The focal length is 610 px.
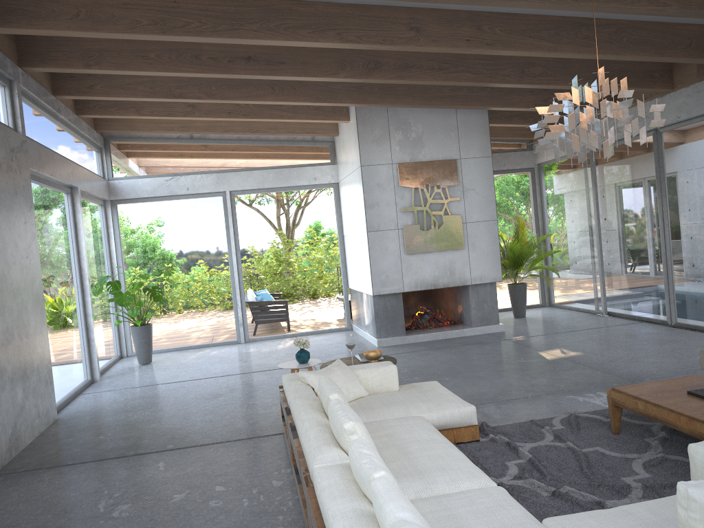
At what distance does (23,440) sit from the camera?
5526 mm

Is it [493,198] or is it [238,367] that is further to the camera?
[493,198]

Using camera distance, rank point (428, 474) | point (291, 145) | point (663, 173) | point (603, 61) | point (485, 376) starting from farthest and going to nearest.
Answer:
point (291, 145)
point (663, 173)
point (603, 61)
point (485, 376)
point (428, 474)

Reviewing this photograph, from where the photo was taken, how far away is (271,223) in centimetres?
1085

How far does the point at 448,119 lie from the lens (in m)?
9.15

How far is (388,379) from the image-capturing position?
5.15 metres

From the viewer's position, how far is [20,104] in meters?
6.36

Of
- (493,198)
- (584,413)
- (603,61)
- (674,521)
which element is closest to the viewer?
(674,521)

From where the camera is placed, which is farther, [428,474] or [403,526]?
[428,474]

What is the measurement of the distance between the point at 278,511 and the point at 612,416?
2473 mm

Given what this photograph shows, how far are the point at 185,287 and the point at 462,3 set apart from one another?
7.26m

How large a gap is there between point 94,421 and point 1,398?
1231 millimetres

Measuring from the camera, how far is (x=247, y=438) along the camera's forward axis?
5.20 meters

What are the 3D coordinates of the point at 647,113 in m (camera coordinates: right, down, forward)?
(4.07, -2.07, 8.38)

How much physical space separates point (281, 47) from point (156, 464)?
464 centimetres

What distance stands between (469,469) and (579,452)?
1.24m

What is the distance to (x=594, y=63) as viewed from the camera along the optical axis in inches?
300

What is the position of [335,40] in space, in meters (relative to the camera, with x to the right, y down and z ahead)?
(-0.16, -2.14, 5.86)

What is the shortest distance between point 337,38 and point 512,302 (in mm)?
6242

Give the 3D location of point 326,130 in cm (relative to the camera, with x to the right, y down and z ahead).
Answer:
(-43, -227, 1042)

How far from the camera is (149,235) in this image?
1048 cm

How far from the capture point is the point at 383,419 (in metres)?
4.29

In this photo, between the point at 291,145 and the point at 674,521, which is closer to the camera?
the point at 674,521
